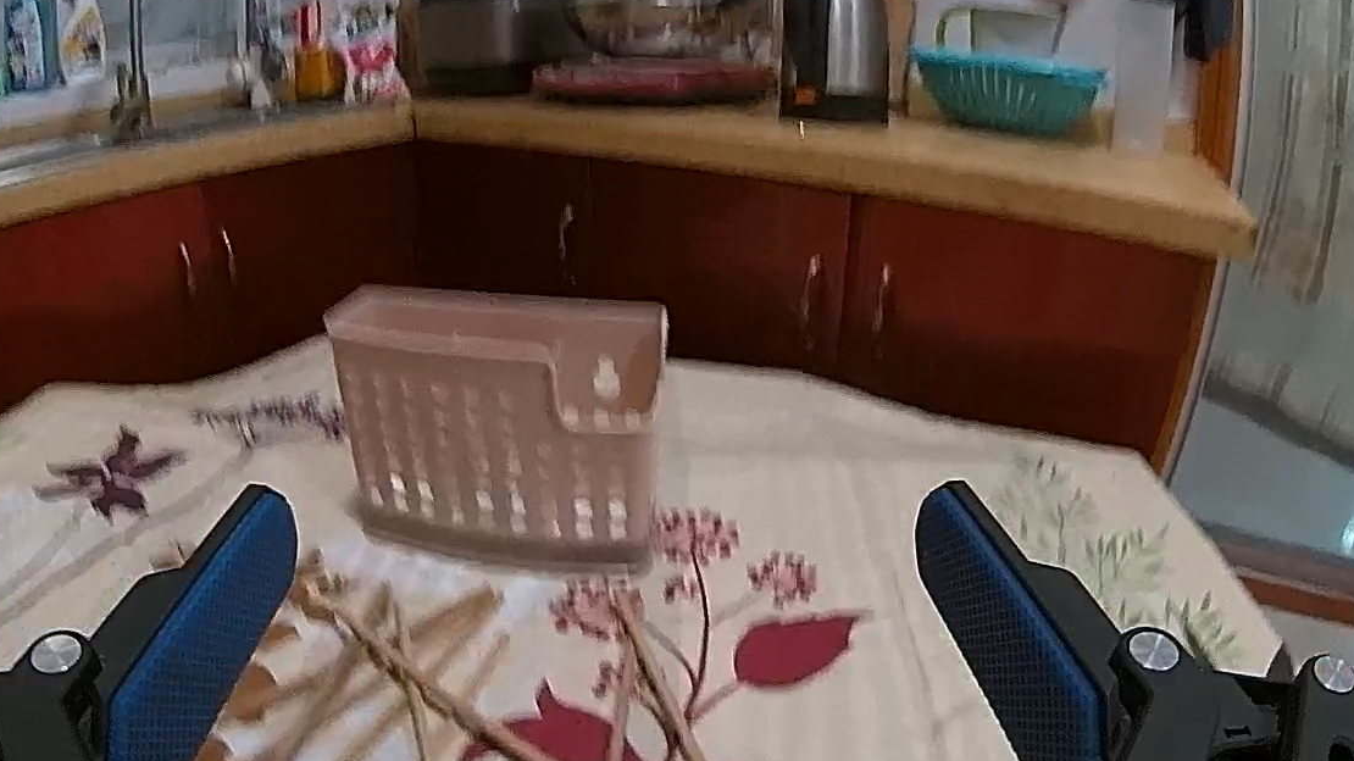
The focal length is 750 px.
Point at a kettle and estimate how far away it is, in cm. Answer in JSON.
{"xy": [834, 76], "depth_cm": 88.1}
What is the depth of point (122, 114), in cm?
111.6
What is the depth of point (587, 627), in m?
0.378
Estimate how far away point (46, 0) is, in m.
1.064
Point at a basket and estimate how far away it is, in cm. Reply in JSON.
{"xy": [501, 439], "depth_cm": 39.6}
